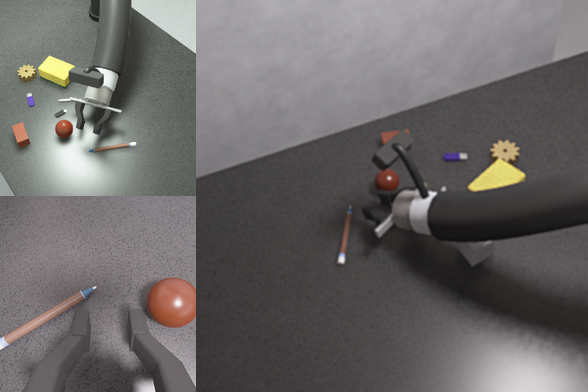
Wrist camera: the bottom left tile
how much behind the ball seen at <173, 302> is the pen seen at <39, 320>
[centimeters]
=> ~4.7 centimeters
Which is at a greater distance from the camera, point <135, 295> or point <27, 268>?
=> point <27, 268>
Can you tell how far point <187, 244> is from the camera (centimeters)?
=> ~17.6 centimeters
If you stretched a string from the pen seen at <39, 320> straight to point <27, 268>, how long would it be (centimeters)?
=> ~7.3 centimeters
Find the distance between point <9, 292> and the camera. [centimeters]
=> ~19.0 centimeters
